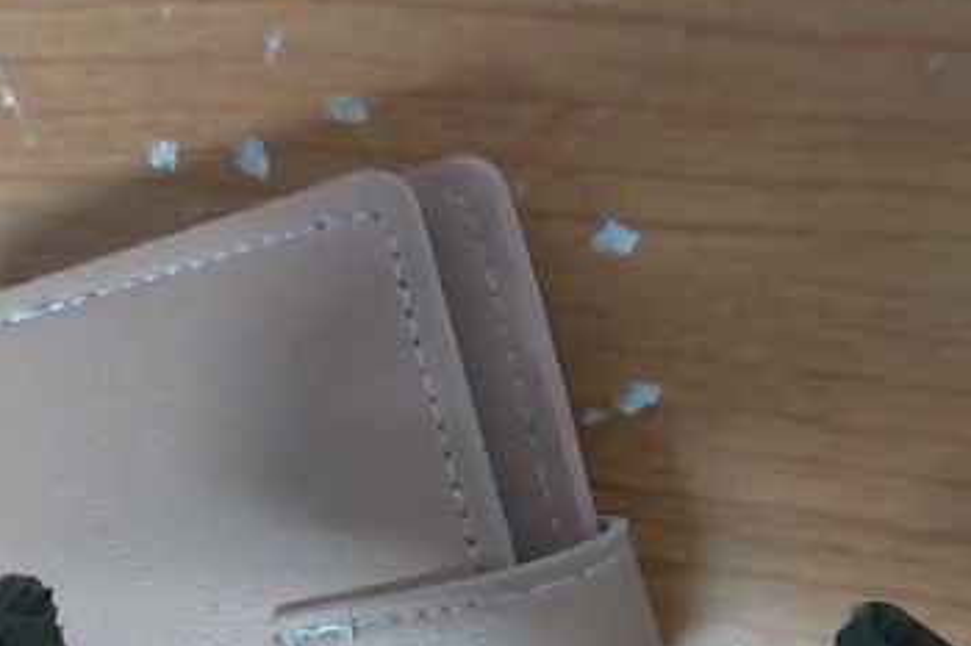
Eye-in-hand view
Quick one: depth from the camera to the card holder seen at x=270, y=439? about 0.114 meters
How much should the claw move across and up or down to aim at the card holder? left by 0.020 meters, up by 0.005 meters
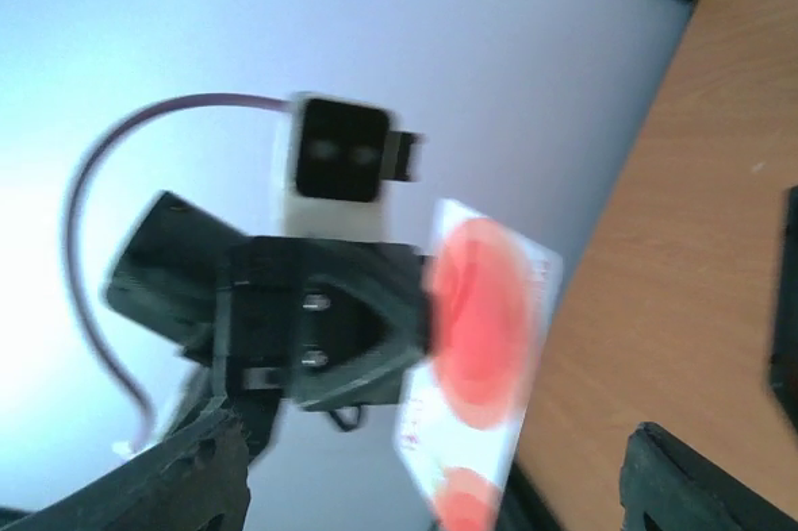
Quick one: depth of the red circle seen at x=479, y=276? about 0.131 meters
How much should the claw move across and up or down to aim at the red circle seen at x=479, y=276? right by 0.010 meters, up by 0.008 meters
